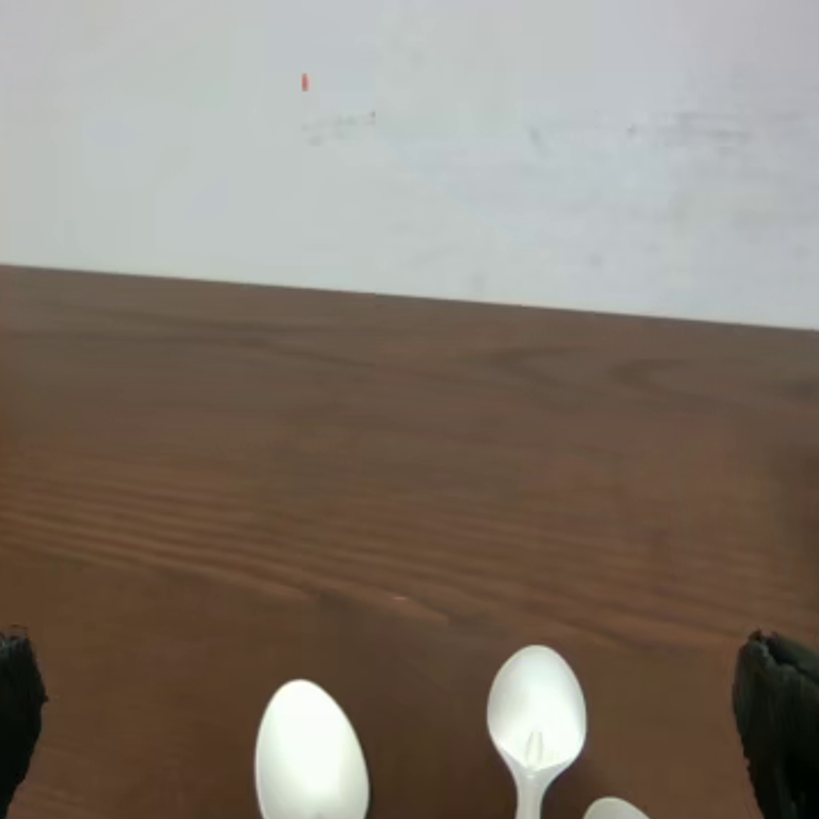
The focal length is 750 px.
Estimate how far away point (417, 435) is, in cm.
44.9
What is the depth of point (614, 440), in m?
0.443
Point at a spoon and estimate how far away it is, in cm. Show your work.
Position in the image: (536, 701)
Endpoints: (496, 745), (583, 719)
Size in pixels = sqrt((583 - 496)^2 + (745 - 719)^2) = 91 px
True size: about 3.5 cm
Distance = focal length * true size / size in pixels = 750 * 3.5 / 91 = 28.8 cm
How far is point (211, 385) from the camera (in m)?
0.502
